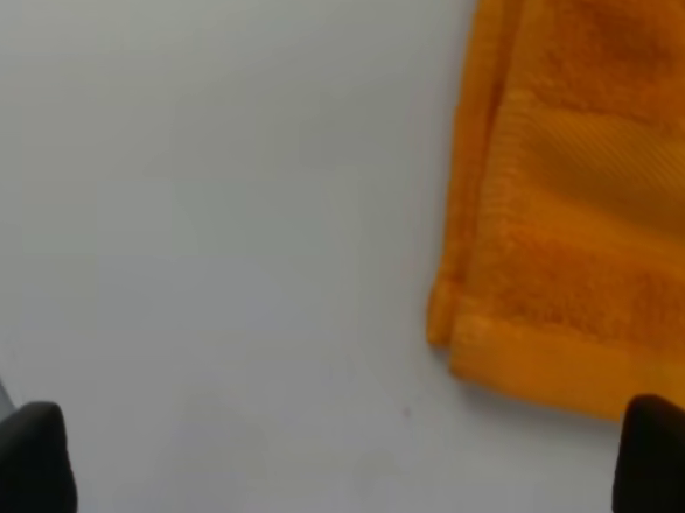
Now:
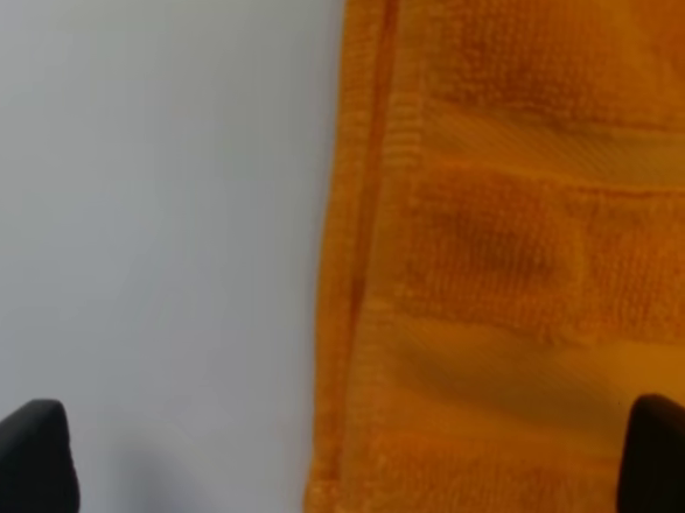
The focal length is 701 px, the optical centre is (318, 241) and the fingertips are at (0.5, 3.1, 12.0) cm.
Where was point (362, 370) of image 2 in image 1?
[497, 161]
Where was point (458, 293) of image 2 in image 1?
[591, 83]
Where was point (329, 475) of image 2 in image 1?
[454, 276]
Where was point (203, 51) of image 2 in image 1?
out of view
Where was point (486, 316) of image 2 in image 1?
[614, 107]
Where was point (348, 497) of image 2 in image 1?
[475, 285]
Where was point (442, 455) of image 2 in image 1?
[565, 249]
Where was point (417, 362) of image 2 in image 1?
[546, 158]
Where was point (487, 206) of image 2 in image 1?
out of view
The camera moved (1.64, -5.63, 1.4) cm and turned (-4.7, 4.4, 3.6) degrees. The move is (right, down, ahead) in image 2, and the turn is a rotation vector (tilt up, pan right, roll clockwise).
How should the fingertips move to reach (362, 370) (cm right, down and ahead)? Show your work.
Same point in image 1: (497, 161)
Lens distortion: small
Corrected for the turn = (497, 161) rotated by (4.7, -4.4, -3.6) degrees = (436, 94)
Shift in y = 94 − 370 = -276 px
Pixels from centre = 94 − 241 = -147 px
Depth = (focal length × move down − pixels from centre × move ahead) / shift = (701 × (-5.63) − (-147) × 1.4) / (-276) = (-3946.63 − (-205.8)) / (-276) = -3740.83 / (-276) = 13.6 cm
Right of the camera = (x − centre x) × depth / focal length = (362 − 318) × 13.6 / 701 = 0.9 cm
Down from the camera = (y − centre y) × depth / focal length = (370 − 241) × 13.6 / 701 = 2.5 cm
Offset = (right, down, depth) − fingertips = (0.9, 2.5, 13.6) − (0.5, 3.1, 12.0) = (0.4, -0.6, 1.6) cm
Between the fingers? no
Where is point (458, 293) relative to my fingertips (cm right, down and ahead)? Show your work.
Same point in image 1: (591, 83)
Lens distortion: small
Corrected for the turn = (591, 83) rotated by (4.7, -4.4, -3.6) degrees = (524, 11)
Shift in y = 11 − 293 = -282 px
Pixels from centre = 11 − 241 = -230 px
Depth = (focal length × move down − pixels from centre × move ahead) / shift = (701 × (-5.63) − (-230) × 1.4) / (-282) = (-3946.63 − (-322)) / (-282) = -3624.63 / (-282) = 12.9 cm
Right of the camera = (x − centre x) × depth / focal length = (458 − 318) × 12.9 / 701 = 2.6 cm
Down from the camera = (y − centre y) × depth / focal length = (293 − 241) × 12.9 / 701 = 1.0 cm
Offset = (right, down, depth) − fingertips = (2.6, 1.0, 12.9) − (0.5, 3.1, 12.0) = (2.1, -2.1, 0.9) cm
Between the fingers? no
